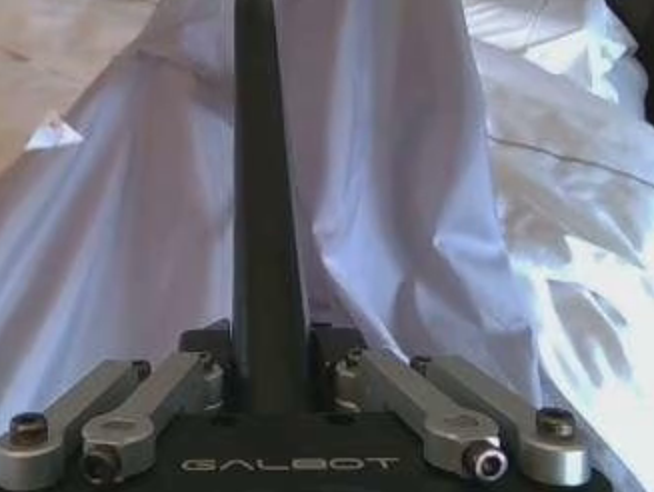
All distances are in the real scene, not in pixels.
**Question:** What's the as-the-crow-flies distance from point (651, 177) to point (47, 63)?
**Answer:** Roughly 73.1 cm.

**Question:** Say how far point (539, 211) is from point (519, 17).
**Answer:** The distance is about 66.3 cm.

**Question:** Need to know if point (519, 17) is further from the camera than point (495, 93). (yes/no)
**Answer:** Yes

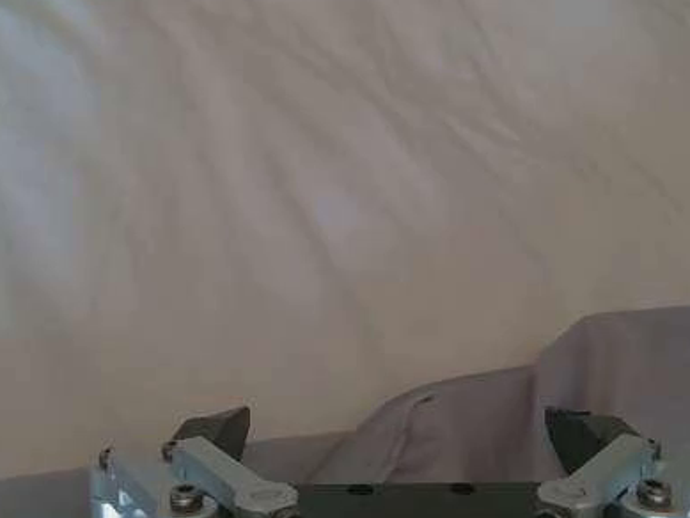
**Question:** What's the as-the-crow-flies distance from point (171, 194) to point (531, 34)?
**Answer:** Roughly 35.3 cm.

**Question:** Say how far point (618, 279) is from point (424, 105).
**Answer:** The distance is about 15.6 cm.

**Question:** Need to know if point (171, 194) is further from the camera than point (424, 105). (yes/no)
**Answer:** No

